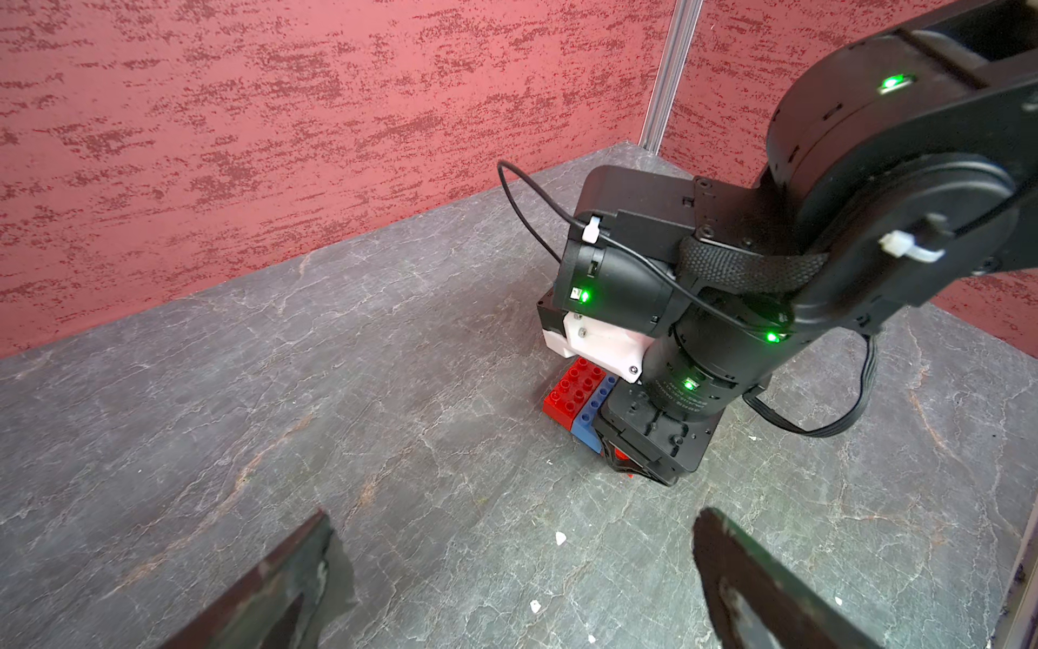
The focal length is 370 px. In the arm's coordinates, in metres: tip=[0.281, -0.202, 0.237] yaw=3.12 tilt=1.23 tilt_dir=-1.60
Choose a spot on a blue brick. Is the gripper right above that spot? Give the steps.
Blue brick: pixel (581, 429)
Going straight down, the gripper lands at: (504, 633)
Gap right in the picture ≈ 0.065 m
Gap up in the picture ≈ 0.129 m
Picture right, in the arm's axes = (cos(yaw), sin(yaw)) = (cos(3.12), sin(3.12)) = (-1.000, 0.022)
Picture up, in the arm's axes = (-sin(yaw), cos(yaw)) = (-0.022, -1.000)
Move = gap right × picture right + gap up × picture up = 0.065 × (-1.000, 0.022) + 0.129 × (-0.022, -1.000) = (-0.068, -0.128) m
Goal = tip + move = (0.281, -0.202) + (-0.068, -0.128) = (0.213, -0.330) m
Distance to move = √((-0.068)² + (-0.128)²) = 0.145 m
Lined up (within 0.02 m)? 0.145 ≥ 0.02, so no
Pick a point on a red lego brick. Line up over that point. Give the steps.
Red lego brick: pixel (564, 402)
Going straight down, the gripper lands at: (504, 633)
Gap right in the picture ≈ 0.052 m
Gap up in the picture ≈ 0.154 m
Picture right, in the arm's axes = (cos(yaw), sin(yaw)) = (cos(3.12), sin(3.12)) = (-1.000, 0.022)
Picture up, in the arm's axes = (-sin(yaw), cos(yaw)) = (-0.022, -1.000)
Move = gap right × picture right + gap up × picture up = 0.052 × (-1.000, 0.022) + 0.154 × (-0.022, -1.000) = (-0.055, -0.153) m
Goal = tip + move = (0.281, -0.202) + (-0.055, -0.153) = (0.226, -0.355) m
Distance to move = √((-0.055)² + (-0.153)²) = 0.163 m
Lined up before the move (within 0.02 m)? 0.163 ≥ 0.02, so no
